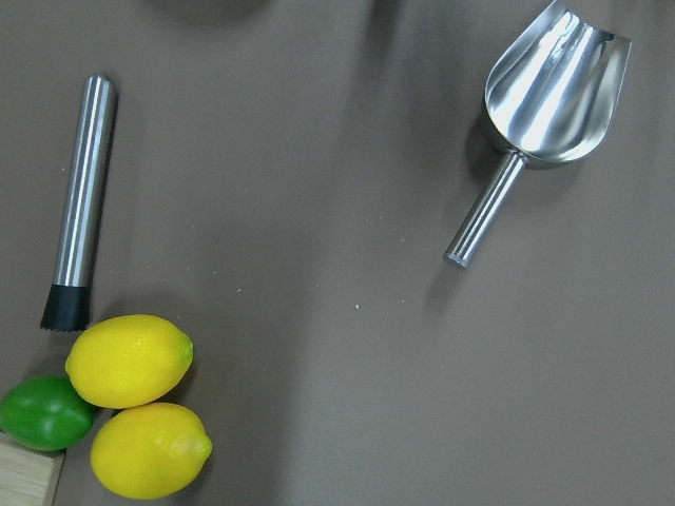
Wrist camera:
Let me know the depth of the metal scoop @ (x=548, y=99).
37.1 cm
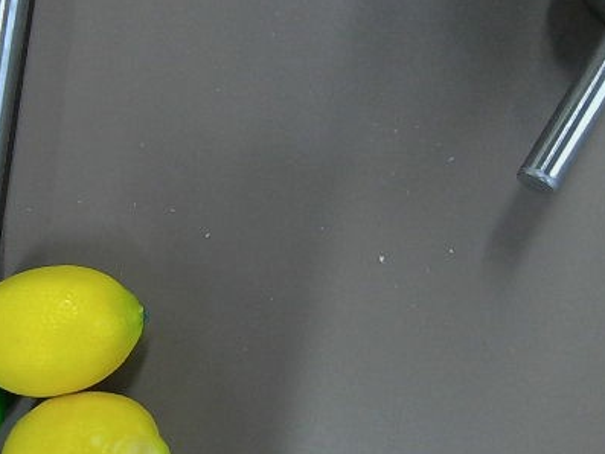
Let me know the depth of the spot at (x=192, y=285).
39.1 cm
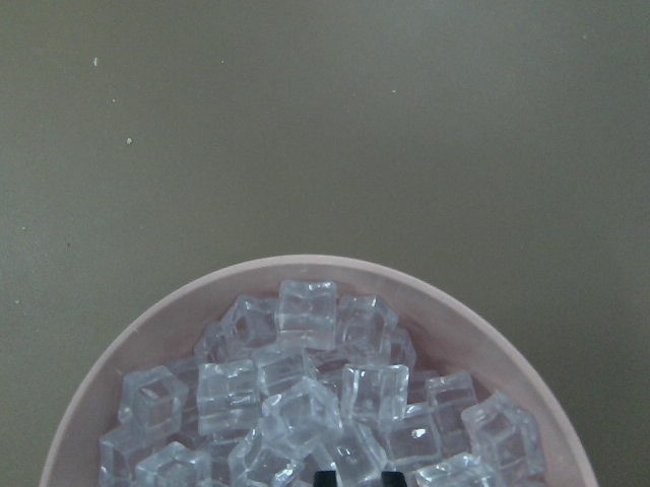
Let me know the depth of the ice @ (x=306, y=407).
19.4 cm
